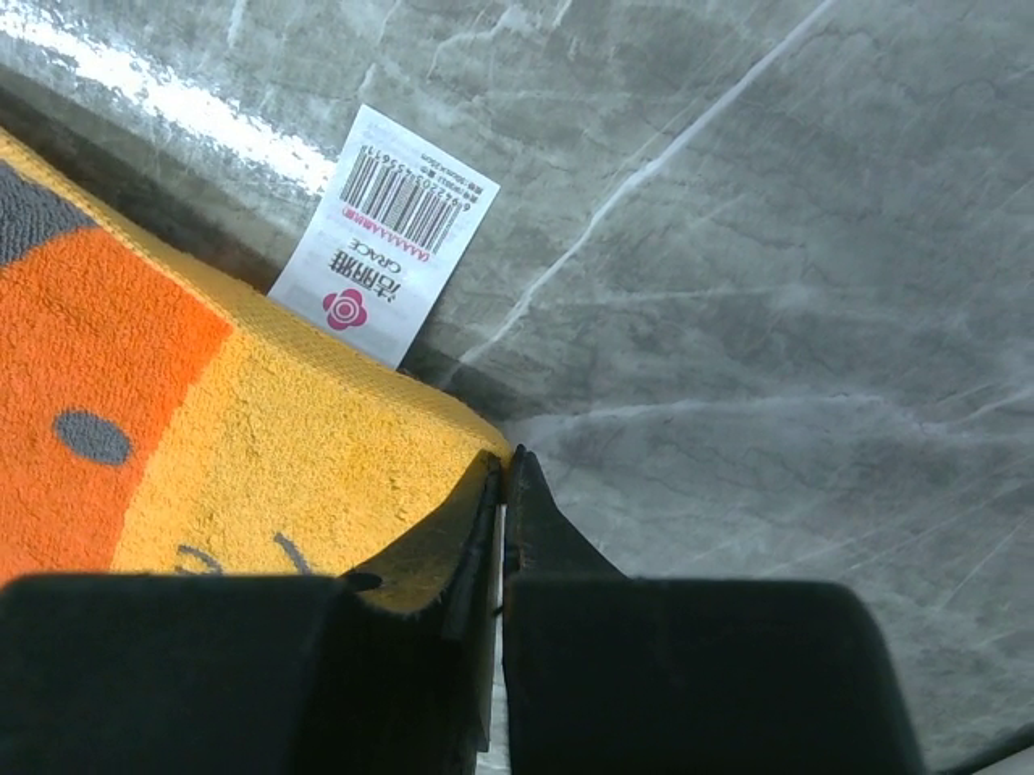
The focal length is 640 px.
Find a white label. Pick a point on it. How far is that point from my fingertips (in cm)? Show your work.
Where the fingertips would meet: pixel (507, 463), depth: about 14.9 cm
White label: pixel (399, 213), depth: about 13.0 cm
Forward = object depth - fingertip depth = 13.0 - 14.9 = -1.9 cm
Right of the fingertips: about -2.1 cm
Down from the fingertips: about -5.3 cm
Straight-line distance = sqrt(forward^2 + right^2 + down^2) = sqrt((-1.9)^2 + (-2.1)^2 + (-5.3)^2) = 6.0 cm
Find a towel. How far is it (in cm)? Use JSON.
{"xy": [188, 431], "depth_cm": 15.6}
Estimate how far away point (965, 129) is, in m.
0.114
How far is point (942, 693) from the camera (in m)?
0.204
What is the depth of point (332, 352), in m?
0.141
